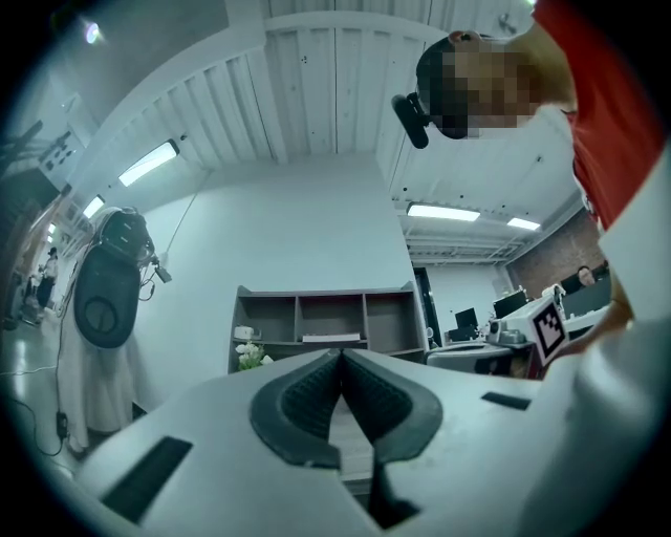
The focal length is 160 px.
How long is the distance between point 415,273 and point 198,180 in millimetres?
4801

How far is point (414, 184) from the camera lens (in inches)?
77.13

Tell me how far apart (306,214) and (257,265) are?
0.513 metres

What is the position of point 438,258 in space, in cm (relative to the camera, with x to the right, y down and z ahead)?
(270.5, -24.7, 375.1)

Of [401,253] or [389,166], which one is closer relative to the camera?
[401,253]

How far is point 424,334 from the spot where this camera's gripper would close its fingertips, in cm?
70.6

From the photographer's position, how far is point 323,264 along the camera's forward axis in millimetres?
943

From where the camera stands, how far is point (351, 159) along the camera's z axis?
4.944 feet

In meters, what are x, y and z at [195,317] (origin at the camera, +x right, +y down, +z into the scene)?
(-0.895, 0.315, 0.785)

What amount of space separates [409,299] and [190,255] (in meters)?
1.579

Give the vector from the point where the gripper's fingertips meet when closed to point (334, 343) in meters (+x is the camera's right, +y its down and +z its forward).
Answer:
(-0.014, 0.263, 0.512)

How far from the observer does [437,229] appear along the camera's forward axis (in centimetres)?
289.6

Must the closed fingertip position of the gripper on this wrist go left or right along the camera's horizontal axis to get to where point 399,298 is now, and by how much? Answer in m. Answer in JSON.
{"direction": "right", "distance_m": 0.330}

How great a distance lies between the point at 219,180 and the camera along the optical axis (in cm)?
143.8

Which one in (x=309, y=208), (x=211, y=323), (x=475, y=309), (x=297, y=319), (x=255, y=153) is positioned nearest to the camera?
(x=297, y=319)

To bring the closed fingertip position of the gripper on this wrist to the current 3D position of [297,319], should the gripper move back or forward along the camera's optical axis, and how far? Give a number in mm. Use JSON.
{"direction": "forward", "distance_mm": 556}

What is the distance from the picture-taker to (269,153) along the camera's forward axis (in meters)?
1.532

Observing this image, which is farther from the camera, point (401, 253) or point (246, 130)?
point (246, 130)

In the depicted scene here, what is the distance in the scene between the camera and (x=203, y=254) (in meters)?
0.997

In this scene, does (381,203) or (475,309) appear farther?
(475,309)

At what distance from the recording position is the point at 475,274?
152.31 inches

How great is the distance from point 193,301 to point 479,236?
200.41 inches

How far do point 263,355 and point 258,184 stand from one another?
1476 millimetres

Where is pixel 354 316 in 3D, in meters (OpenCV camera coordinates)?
(0.095, 0.249, 0.787)

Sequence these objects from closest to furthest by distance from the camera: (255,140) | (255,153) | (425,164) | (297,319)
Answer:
1. (297,319)
2. (255,140)
3. (255,153)
4. (425,164)

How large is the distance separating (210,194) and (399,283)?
6.483ft

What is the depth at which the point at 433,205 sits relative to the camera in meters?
1.813
